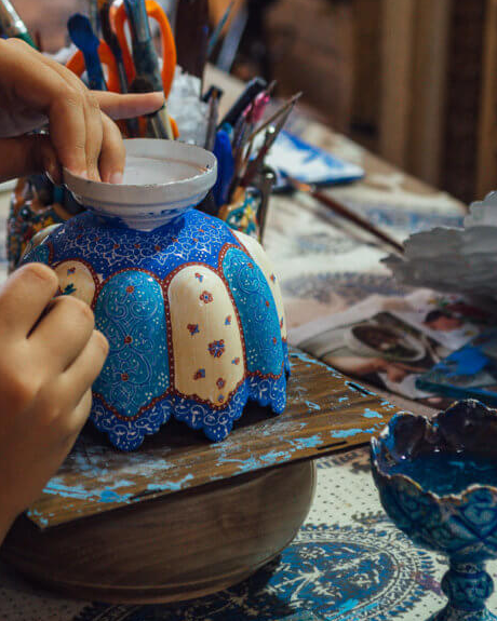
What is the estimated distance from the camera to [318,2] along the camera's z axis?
11.3 ft

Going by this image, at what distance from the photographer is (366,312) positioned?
1.28 m

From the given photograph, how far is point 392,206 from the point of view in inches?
63.1

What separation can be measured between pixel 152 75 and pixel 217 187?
0.42 feet

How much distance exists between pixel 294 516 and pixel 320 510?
0.10 meters

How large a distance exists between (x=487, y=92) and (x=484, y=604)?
2.26 meters

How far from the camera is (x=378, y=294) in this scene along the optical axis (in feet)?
4.41

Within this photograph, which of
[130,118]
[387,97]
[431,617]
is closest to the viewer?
[431,617]

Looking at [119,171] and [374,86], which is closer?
[119,171]

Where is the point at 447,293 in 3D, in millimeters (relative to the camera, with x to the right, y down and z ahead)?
(216, -19, 1292)

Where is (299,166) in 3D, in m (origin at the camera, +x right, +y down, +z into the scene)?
(0.07, -0.21, 1.70)

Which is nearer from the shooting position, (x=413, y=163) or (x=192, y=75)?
(x=192, y=75)

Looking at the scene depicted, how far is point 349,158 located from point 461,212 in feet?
0.82

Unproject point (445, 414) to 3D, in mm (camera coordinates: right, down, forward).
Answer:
(134, 70, 811)

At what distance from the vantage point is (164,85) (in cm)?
113

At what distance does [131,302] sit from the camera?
85 centimetres

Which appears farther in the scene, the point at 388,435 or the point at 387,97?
the point at 387,97

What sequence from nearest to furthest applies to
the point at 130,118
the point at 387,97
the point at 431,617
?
the point at 431,617 < the point at 130,118 < the point at 387,97

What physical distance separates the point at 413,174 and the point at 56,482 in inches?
96.1

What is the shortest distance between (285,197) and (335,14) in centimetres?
178

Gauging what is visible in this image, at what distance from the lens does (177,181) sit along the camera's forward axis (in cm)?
84

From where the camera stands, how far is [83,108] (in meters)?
0.93

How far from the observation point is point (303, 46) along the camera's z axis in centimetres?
363
